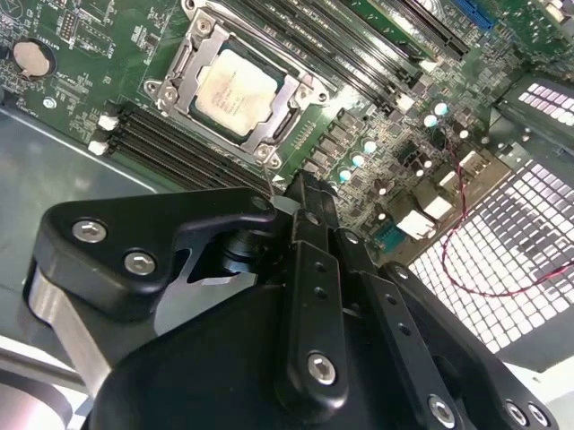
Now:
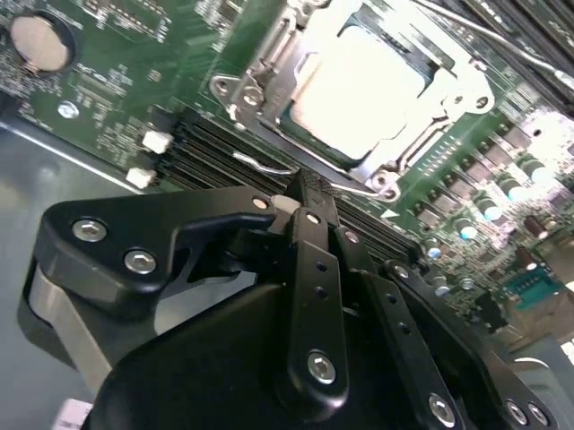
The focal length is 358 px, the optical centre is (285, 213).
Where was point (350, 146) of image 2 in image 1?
[237, 127]
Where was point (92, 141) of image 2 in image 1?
[66, 124]
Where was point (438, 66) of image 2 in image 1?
[285, 74]
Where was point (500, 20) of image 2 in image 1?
[321, 45]
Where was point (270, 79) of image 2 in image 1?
[180, 82]
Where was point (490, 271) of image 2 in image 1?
[361, 224]
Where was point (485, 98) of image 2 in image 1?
[324, 95]
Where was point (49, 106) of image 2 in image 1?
[37, 100]
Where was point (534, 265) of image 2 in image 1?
[384, 216]
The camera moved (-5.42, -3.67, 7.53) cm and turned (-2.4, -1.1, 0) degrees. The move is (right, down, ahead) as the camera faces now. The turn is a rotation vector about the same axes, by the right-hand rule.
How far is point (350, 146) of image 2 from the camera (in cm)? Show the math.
Same point in image 1: (237, 127)
Lens distortion: small
Corrected for the turn = (237, 127) rotated by (2.4, 1.1, 0) degrees = (243, 111)
Disparity in x = 243 - 350 = -107 px
Pixels from centre = 243 - 285 = -42 px
Depth = (focal length * move right - pixels from centre * move ahead) / disparity = (358 * (-5.42) - (-42) * 7.53) / (-107) = (-1940.36 - (-316.26)) / (-107) = -1624.1 / (-107) = 15.2 cm
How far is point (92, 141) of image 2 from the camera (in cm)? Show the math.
Same point in image 1: (66, 124)
Lens distortion: small
Corrected for the turn = (66, 124) rotated by (2.4, 1.1, 0) degrees = (73, 109)
Disparity in y = 109 - 141 = -32 px
Pixels from centre = 109 - 213 = -104 px
Depth = (focal length * move down - pixels from centre * move ahead) / disparity = (358 * (-3.67) - (-104) * 7.53) / (-32) = (-1313.86 - (-783.12)) / (-32) = -530.74 / (-32) = 16.6 cm
